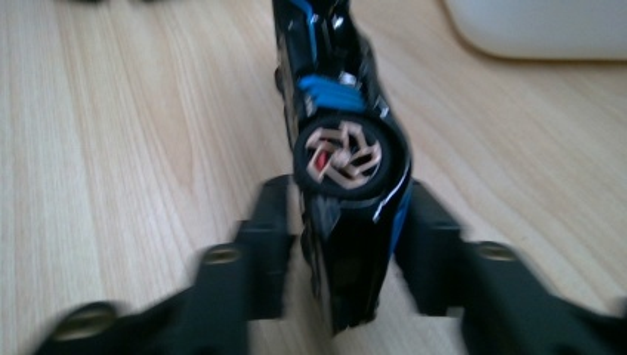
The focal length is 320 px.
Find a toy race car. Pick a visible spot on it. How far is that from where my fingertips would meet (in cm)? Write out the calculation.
Where the fingertips would meet: pixel (338, 202), depth ≈ 11.2 cm
Toy race car: pixel (346, 141), depth ≈ 7.0 cm
Ahead = object depth - fingertip depth = 7.0 - 11.2 = -4.2 cm
Right of the fingertips ≈ -0.1 cm
Down from the fingertips ≈ -1.6 cm
Total distance = √(ahead² + right² + down²) = √((-4.2)² + (-0.1)² + (-1.6)²) = 4.5 cm
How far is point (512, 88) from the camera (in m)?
0.179
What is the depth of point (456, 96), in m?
0.173
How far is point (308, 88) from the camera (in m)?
0.078
